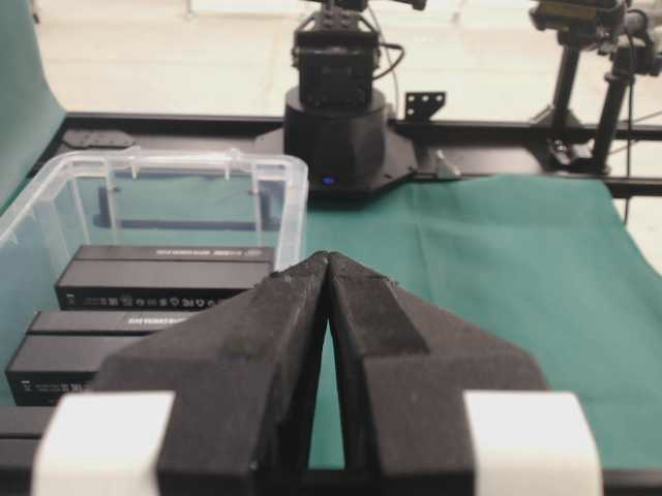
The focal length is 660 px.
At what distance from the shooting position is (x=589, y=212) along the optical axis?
2.410 feet

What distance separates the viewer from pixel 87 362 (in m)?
0.368

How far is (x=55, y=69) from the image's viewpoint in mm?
2966

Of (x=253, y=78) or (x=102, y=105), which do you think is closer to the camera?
(x=102, y=105)

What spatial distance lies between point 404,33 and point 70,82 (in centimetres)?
167.1

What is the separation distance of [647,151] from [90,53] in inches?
113.95

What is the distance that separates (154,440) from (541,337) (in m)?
0.557

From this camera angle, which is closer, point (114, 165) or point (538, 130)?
point (114, 165)

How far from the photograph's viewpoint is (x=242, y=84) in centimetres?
288.3

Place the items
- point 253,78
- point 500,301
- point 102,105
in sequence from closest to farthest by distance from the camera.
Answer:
1. point 500,301
2. point 102,105
3. point 253,78

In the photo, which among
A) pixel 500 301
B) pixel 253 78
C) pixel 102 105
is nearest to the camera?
pixel 500 301

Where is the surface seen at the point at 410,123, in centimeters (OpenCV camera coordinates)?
(12.1, -16.2, 89.3)

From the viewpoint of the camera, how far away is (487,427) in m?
0.070

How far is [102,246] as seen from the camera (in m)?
0.477

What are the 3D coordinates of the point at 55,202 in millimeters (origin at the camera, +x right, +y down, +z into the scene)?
(-189, -29, 468)

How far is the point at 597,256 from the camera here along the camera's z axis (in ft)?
2.221

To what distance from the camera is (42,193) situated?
1.485 feet

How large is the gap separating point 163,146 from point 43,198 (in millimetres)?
426

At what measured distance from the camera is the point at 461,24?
358.8 centimetres

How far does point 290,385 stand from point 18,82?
0.804 metres

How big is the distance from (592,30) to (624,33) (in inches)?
8.91

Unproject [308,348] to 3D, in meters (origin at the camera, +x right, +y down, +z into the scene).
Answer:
(-0.002, 0.020, 0.126)

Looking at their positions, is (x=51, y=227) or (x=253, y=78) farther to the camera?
(x=253, y=78)
